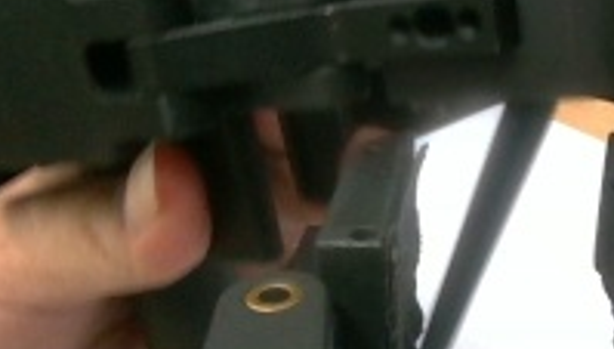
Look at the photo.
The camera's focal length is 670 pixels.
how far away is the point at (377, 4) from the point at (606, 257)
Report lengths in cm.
5 centimetres.
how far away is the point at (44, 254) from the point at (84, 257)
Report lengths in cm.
1 centimetre.
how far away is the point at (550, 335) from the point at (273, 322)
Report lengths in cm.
35 centimetres.
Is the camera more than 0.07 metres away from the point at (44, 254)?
Yes.
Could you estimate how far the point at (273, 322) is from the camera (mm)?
70 millimetres.
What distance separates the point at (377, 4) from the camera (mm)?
89 millimetres.
